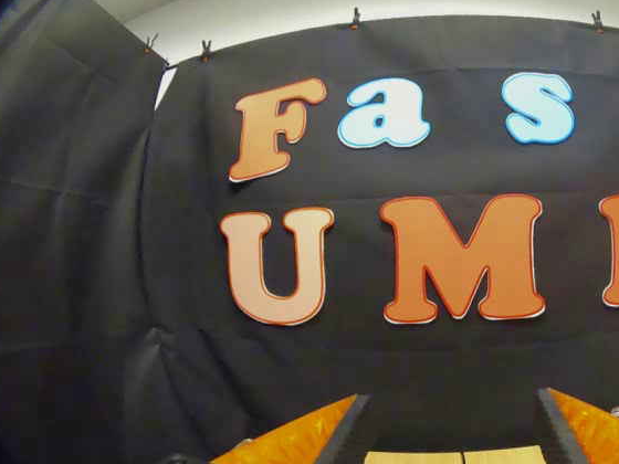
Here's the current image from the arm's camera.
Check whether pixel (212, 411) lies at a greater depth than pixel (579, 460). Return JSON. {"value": true}
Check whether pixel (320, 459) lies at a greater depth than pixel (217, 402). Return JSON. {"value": false}
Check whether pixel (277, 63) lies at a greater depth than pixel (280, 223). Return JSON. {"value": true}
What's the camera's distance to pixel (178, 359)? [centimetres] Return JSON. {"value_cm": 82.7}
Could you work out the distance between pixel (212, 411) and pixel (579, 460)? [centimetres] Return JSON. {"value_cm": 96.7}
